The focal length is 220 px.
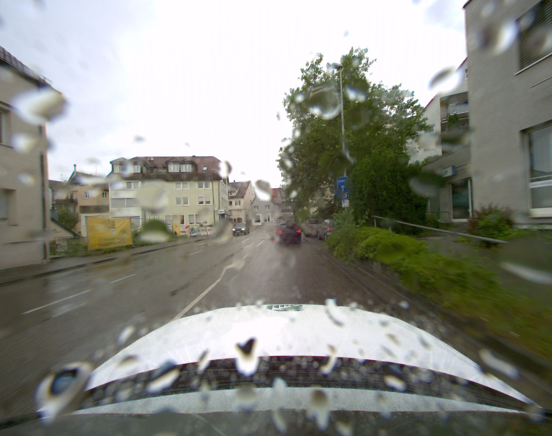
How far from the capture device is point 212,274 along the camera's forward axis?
6686 mm

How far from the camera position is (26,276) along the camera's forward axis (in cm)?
748

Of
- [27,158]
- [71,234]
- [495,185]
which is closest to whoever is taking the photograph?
[495,185]

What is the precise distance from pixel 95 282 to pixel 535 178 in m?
18.7

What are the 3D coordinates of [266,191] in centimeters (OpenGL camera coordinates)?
(-301, 858, -7356)

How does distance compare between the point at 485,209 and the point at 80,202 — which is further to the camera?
the point at 80,202

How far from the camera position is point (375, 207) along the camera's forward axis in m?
9.02

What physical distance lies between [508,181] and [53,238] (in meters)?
16.9

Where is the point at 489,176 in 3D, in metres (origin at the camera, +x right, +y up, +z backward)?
(6.78, 1.29, -6.94)

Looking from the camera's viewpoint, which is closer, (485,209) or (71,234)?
(485,209)

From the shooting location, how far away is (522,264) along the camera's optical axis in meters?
4.38

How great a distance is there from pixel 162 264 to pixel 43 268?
468 centimetres

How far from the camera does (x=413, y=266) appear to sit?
3651 mm

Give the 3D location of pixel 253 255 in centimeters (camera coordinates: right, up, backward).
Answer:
(-102, -169, -1021)

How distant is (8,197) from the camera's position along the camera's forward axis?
880cm

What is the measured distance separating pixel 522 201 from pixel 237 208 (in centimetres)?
7058

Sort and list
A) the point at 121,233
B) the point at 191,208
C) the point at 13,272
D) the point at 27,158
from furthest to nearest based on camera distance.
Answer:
the point at 191,208, the point at 121,233, the point at 27,158, the point at 13,272

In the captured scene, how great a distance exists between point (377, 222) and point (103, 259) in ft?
41.3

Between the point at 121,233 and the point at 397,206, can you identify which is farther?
the point at 121,233

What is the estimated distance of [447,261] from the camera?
11.7 ft

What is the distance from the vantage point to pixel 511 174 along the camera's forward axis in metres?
6.36

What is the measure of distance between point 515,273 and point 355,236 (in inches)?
139

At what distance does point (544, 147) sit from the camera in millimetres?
5798
